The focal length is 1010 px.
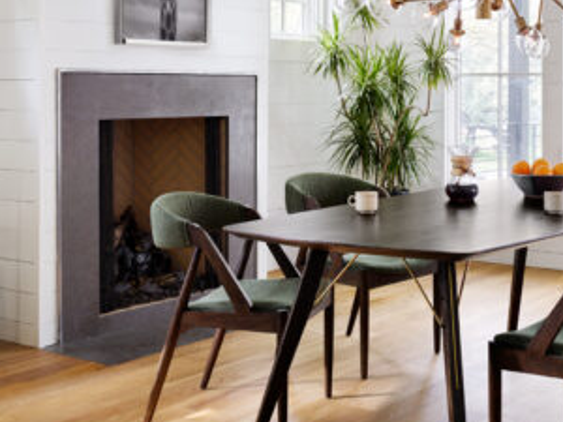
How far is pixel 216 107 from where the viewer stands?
221 inches

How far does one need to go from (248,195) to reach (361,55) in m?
1.80

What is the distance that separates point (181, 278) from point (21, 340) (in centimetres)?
108

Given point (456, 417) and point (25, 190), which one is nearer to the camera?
point (456, 417)

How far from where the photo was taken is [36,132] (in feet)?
15.5

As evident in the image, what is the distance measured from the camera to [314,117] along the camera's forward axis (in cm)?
704

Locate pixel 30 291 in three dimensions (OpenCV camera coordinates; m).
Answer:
(-1.18, 0.38, 4.84)

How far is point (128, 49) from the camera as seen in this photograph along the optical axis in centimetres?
510

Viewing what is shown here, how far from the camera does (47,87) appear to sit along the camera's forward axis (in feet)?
15.5

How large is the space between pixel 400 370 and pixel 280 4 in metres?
3.18

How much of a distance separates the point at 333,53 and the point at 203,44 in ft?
4.51

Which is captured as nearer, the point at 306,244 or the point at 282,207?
the point at 306,244

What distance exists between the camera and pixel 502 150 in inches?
278

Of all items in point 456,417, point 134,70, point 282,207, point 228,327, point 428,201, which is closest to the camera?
point 456,417

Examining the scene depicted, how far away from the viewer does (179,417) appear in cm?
379

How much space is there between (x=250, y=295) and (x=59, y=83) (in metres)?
1.67

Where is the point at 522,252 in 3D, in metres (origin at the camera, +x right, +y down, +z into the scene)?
(1.04, 0.18, 4.34)

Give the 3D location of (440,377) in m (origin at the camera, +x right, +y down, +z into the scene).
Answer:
(0.67, 0.70, 4.26)

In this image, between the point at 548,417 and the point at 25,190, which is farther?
the point at 25,190

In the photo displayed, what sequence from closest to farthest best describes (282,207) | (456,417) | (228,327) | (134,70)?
(456,417)
(228,327)
(134,70)
(282,207)

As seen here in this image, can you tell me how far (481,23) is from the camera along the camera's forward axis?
279 inches

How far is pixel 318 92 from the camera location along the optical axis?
278 inches

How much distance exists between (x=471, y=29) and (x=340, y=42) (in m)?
0.97
